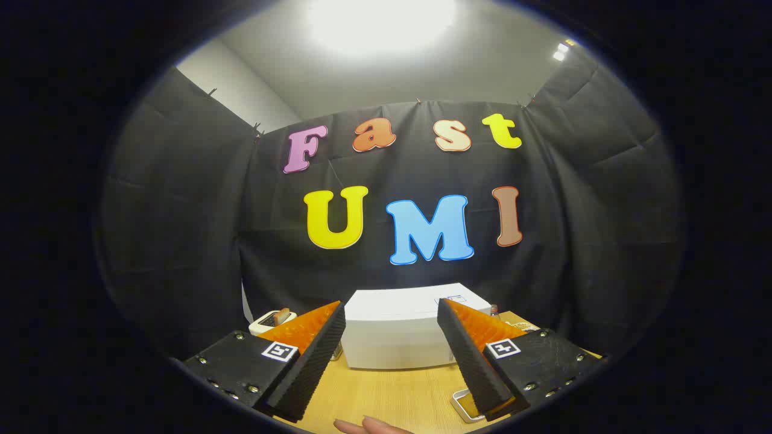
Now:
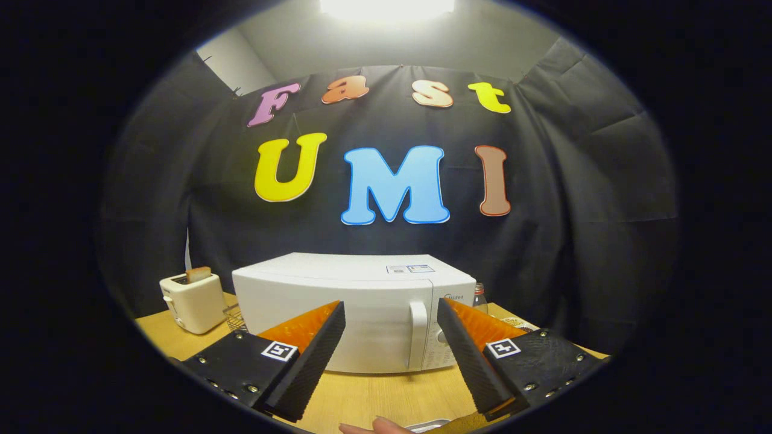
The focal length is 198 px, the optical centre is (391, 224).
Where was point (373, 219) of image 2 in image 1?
[415, 259]
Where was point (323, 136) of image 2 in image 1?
[364, 189]
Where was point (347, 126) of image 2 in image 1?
[382, 177]
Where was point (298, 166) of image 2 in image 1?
[347, 217]
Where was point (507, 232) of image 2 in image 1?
[519, 258]
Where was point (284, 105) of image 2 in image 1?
[317, 151]
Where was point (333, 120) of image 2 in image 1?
[369, 171]
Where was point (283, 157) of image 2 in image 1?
[330, 209]
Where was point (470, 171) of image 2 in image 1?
[488, 212]
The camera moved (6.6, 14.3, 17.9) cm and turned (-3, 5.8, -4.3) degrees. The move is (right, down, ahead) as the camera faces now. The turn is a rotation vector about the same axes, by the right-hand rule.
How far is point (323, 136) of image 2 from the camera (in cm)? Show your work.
Match in image 1: (364, 189)
Lens distortion: too large to triangulate
Depth: about 64.6 cm
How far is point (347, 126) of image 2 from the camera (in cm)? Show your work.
Match in image 1: (382, 177)
Lens distortion: too large to triangulate
Depth: about 65.5 cm
